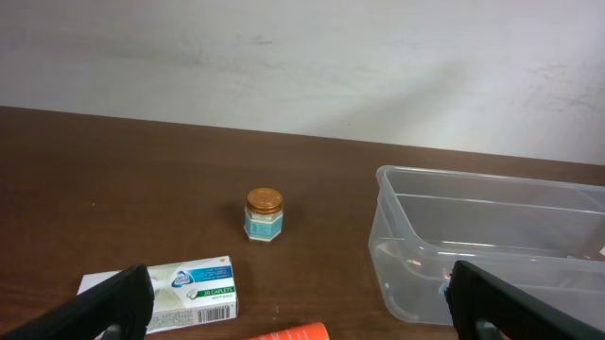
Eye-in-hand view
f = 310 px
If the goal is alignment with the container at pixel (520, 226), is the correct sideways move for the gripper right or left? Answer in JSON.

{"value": "right"}

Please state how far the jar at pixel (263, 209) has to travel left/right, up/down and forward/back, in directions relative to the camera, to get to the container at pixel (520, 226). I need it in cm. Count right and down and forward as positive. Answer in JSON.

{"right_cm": 30.9, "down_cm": 2.7, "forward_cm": 4.2}

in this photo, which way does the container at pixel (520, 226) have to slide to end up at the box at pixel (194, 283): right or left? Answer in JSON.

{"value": "left"}

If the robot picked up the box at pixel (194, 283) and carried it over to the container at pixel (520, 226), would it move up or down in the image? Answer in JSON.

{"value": "up"}

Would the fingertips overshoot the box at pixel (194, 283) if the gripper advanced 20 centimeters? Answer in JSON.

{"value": true}

